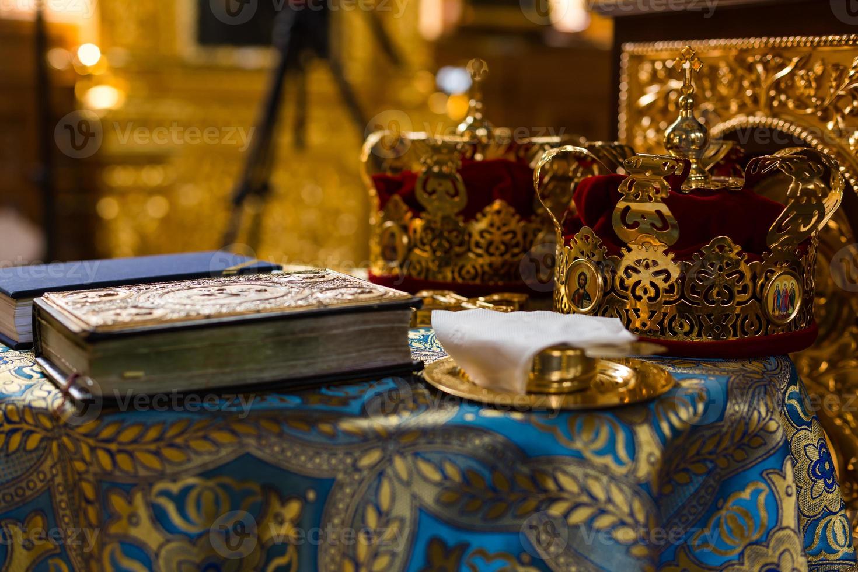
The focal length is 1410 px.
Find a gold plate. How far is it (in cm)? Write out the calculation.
Position in the image: (595, 397)
Edge pixels: (430, 383), (672, 385)
Span in the image = sqrt((672 - 430)^2 + (385 - 383)^2) = 242 px
Real span: about 15.3 cm
Depth = focal length * real span / span in the image = 1410 * 15.3 / 242 = 89.1 cm
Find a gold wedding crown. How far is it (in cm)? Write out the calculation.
Position in the image: (708, 270)
Edge pixels: (551, 216), (814, 255)
Span in the image = sqrt((814 - 551)^2 + (255 - 216)^2) = 266 px
Real span: about 18.6 cm
Depth = focal length * real span / span in the image = 1410 * 18.6 / 266 = 98.6 cm
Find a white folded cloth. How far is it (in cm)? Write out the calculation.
Position in the image: (518, 341)
Edge pixels: (443, 346), (636, 336)
Span in the image = sqrt((636 - 443)^2 + (346 - 336)^2) = 193 px
Real span: about 12.0 cm
Depth = focal length * real span / span in the image = 1410 * 12.0 / 193 = 87.7 cm
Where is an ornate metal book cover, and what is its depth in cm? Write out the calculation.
Position in the image: (218, 300)
Edge pixels: (43, 308), (414, 297)
Span in the image = sqrt((414 - 43)^2 + (308 - 297)^2) = 371 px
Real span: about 24.2 cm
Depth = focal length * real span / span in the image = 1410 * 24.2 / 371 = 92.0 cm
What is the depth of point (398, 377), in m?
0.924
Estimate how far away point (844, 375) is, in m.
1.257
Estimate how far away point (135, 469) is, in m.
0.827
